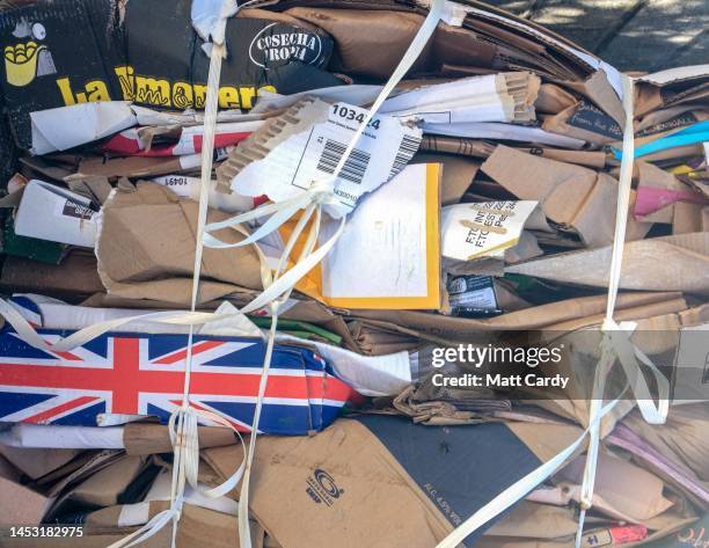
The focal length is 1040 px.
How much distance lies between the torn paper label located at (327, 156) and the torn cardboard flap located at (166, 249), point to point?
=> 20.9 centimetres
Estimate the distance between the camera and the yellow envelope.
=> 114.9 centimetres
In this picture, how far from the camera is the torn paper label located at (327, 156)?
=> 115.0 centimetres
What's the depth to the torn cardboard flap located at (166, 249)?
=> 116.4 centimetres
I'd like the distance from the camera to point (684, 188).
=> 117.3 centimetres
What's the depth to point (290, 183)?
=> 114.4 centimetres
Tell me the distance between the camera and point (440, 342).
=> 119.3 centimetres
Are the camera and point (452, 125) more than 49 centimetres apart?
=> yep
